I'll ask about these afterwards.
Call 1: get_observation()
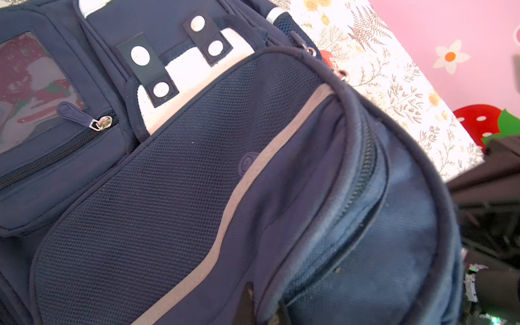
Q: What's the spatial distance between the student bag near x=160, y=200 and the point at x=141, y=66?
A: about 4.9 inches
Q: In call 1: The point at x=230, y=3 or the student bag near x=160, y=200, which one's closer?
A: the student bag near x=160, y=200
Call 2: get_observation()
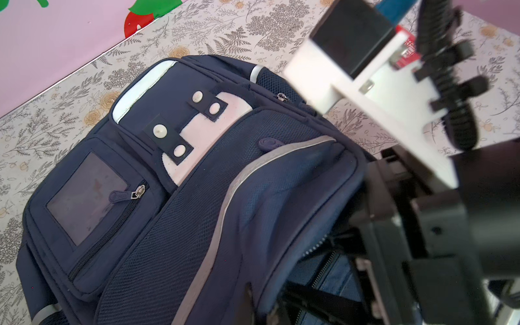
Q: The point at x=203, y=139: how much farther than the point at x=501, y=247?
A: about 6.1 inches
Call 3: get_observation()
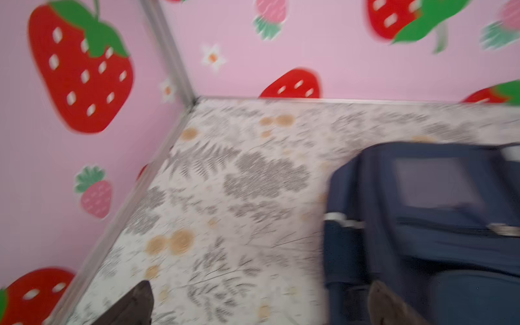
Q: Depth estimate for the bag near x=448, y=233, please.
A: about 8.8 inches
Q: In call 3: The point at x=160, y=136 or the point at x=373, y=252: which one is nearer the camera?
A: the point at x=373, y=252
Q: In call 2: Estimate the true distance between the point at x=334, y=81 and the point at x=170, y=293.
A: about 7.0 inches
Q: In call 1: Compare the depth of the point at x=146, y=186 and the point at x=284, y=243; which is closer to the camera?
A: the point at x=284, y=243
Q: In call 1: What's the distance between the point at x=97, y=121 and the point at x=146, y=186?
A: about 2.9 inches
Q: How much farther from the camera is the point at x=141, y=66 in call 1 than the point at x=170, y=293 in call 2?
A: 1.8 inches
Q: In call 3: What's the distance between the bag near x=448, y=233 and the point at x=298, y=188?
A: about 7.7 inches
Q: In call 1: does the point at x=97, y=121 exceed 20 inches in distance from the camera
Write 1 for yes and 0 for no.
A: 0
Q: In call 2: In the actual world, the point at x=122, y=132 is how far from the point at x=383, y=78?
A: about 11.4 inches
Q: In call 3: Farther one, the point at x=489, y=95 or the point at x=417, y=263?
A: the point at x=489, y=95
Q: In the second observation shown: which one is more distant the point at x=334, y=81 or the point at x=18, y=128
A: the point at x=18, y=128
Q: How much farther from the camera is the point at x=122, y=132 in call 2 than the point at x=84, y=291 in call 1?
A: 4.7 inches
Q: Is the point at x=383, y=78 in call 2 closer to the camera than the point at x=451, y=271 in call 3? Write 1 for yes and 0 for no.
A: 1
